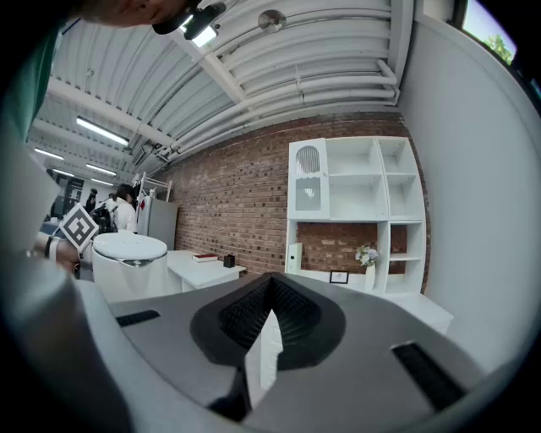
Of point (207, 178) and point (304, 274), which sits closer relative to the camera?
point (304, 274)

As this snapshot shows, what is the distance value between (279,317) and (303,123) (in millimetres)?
1820

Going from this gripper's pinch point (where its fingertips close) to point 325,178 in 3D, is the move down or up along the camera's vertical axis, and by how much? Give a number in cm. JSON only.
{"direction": "up", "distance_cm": 28.6}

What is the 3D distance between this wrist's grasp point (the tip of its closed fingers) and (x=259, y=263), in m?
1.344

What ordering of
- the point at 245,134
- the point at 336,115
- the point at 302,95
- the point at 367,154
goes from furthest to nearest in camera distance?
the point at 245,134
the point at 336,115
the point at 302,95
the point at 367,154

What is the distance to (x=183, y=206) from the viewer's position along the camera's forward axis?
2161 millimetres

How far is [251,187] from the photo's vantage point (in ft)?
5.085

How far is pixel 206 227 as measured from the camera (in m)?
1.776

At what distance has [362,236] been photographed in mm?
979

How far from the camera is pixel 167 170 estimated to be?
2892mm

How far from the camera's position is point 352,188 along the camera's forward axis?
1019 millimetres

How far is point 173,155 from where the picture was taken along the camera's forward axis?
2.269 meters

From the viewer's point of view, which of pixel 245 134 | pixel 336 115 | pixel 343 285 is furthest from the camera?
pixel 245 134

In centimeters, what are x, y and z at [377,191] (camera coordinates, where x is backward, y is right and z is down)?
(-82.2, 82.8, -14.5)

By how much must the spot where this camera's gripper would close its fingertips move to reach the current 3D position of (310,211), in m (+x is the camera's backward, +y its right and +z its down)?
(-0.777, 0.288, -0.047)

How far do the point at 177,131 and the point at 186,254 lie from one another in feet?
8.227

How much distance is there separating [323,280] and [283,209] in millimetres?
777

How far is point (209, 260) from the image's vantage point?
1.452m

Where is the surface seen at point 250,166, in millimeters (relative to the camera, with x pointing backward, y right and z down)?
(-1617, -267, -577)

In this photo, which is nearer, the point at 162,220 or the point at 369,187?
the point at 369,187

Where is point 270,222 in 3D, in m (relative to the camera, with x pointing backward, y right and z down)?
(-1.367, -0.010, 0.136)

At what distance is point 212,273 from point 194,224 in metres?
1.148

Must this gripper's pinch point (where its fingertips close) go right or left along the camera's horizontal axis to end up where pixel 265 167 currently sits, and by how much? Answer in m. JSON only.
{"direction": "left", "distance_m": 0.067}

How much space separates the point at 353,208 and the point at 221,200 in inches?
63.29

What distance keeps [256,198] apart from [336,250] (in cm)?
101.7

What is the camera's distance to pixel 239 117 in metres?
1.467
